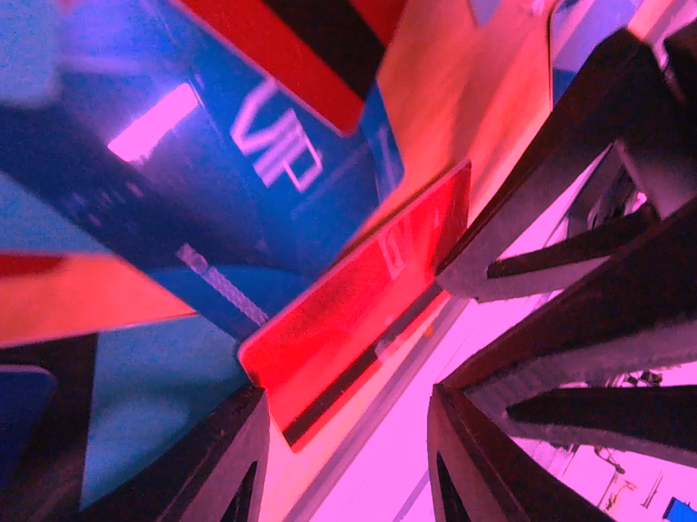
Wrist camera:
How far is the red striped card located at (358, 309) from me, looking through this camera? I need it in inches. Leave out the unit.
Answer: 4.5
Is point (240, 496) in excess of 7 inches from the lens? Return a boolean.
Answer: false
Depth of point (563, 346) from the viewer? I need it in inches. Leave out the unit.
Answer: 2.7
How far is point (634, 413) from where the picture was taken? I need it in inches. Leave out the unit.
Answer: 3.3
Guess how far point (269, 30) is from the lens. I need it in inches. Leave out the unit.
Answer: 2.4
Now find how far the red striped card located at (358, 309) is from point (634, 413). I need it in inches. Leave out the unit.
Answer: 2.5
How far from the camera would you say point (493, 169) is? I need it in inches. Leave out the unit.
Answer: 5.6
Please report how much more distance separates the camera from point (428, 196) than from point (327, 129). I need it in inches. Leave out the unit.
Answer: 1.5
